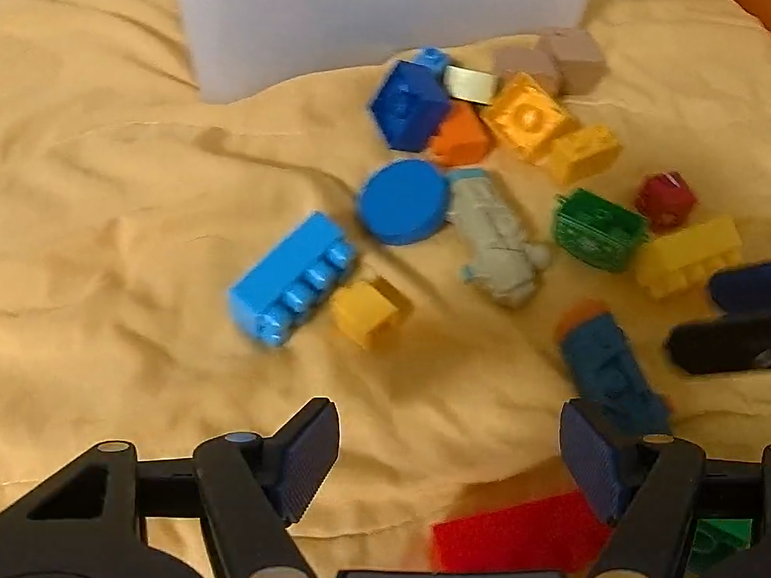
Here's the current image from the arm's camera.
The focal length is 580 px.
A laser rangefinder at the camera fires one pulse that strikes both the blue disc at <401, 201> and the red brick at <519, 532>. Does the reflection off the blue disc at <401, 201> come back later?
1) no 2) yes
2
After turning the image a quarter turn clockwise, would the blue disc at <401, 201> sit above or below the green brick at <597, 229>?
1) below 2) above
2
Suppose the picture is drawn on a screen starting at its bottom row. Which shows up first, the grey-green toy train at <499, 240> or the dark teal train at <612, 365>?
1) the grey-green toy train 2) the dark teal train
2
If this photo were cropped to just its left half, would most of the yellow cloth at <59, 194> survive the crop?
1) yes 2) no
1
Which direction word would guide someone correctly about where the blue disc at <401, 201> is relative to the red brick at <519, 532>, right or left?
1) left 2) right
1
